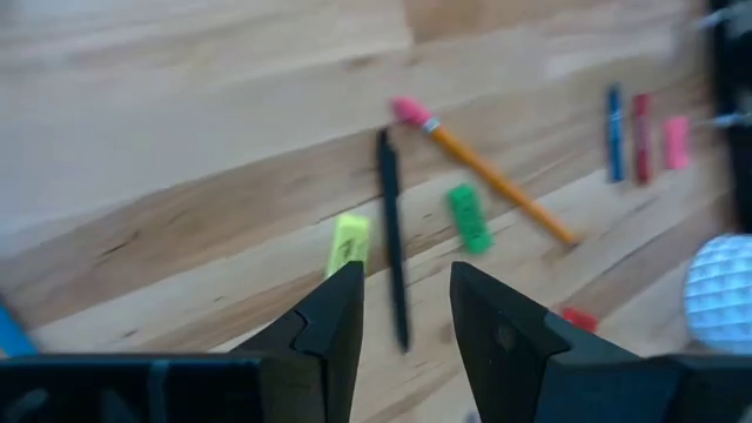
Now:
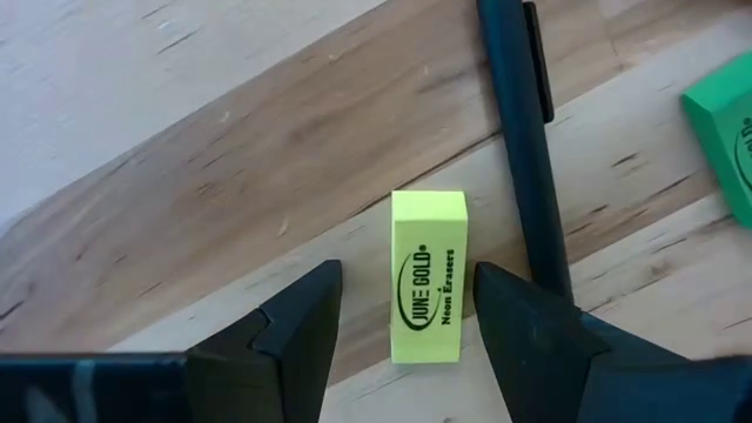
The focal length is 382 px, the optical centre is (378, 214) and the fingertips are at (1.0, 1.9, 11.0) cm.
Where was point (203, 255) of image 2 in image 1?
[237, 233]
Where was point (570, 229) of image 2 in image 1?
[406, 243]
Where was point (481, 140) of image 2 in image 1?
[372, 198]
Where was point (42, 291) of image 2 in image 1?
[142, 238]
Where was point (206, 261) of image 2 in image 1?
[237, 236]
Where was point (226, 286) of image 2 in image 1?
[241, 252]
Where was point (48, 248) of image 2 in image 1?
[153, 216]
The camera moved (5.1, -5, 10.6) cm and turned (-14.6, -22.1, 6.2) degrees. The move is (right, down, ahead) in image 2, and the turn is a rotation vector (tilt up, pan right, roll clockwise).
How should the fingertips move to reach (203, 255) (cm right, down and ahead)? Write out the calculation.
Same point in image 1: (237, 233)
Lens distortion: small
Corrected for the turn = (237, 233) rotated by (14.6, 22.1, -6.2) degrees = (387, 142)
Parallax in x = 387 - 203 = 184 px
Pixels from centre = 387 - 378 = 9 px
Depth = (focal length * move right - pixels from centre * move ahead) / parallax = (382 * 5.1 - 9 * 10.6) / 184 = (1948.2 - 95.4) / 184 = 1852.8 / 184 = 10.1 cm
Right of the camera = (x - centre x) * depth / focal length = (203 - 378) * 10.1 / 382 = -4.6 cm
Down from the camera = (y - centre y) * depth / focal length = (255 - 214) * 10.1 / 382 = 1.1 cm
Offset = (right, down, depth) - fingertips = (-4.6, 1.1, 10.1) - (1.0, 1.9, 11.0) = (-5.6, -0.8, -0.9) cm
Between the fingers? no
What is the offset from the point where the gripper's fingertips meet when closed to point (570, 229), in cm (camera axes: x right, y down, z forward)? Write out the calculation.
Same point in image 1: (406, 243)
Lens distortion: small
Corrected for the turn = (406, 243) rotated by (14.6, 22.1, -6.2) degrees = (567, 129)
Parallax in y = 129 - 229 = -100 px
Pixels from centre = 129 - 214 = -85 px
Depth = (focal length * move down - pixels from centre * move ahead) / parallax = (382 * (-5) - (-85) * 10.6) / (-100) = (-1910 - (-901)) / (-100) = -1009 / (-100) = 10.1 cm
Right of the camera = (x - centre x) * depth / focal length = (570 - 378) * 10.1 / 382 = 5.1 cm
Down from the camera = (y - centre y) * depth / focal length = (229 - 214) * 10.1 / 382 = 0.4 cm
Offset = (right, down, depth) - fingertips = (5.1, 0.4, 10.1) - (1.0, 1.9, 11.0) = (4.1, -1.5, -0.9) cm
Between the fingers? maybe
